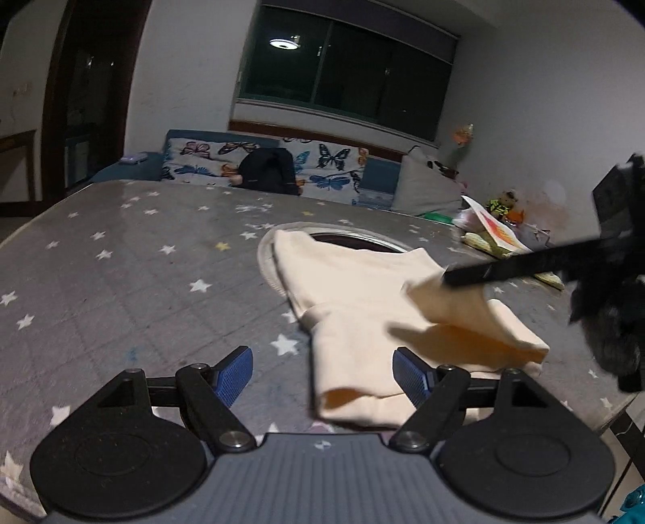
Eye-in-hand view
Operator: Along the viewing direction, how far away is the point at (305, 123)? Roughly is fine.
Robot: Looks like 238cm.
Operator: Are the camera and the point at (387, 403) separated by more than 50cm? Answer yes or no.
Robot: No.
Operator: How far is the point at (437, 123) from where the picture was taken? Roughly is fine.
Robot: The depth is 279cm.
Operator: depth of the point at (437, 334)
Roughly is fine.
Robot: It's about 30cm away.
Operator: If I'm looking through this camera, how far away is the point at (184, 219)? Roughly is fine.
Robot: 45cm, roughly.
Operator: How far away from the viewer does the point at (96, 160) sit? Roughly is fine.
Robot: 251cm, roughly.
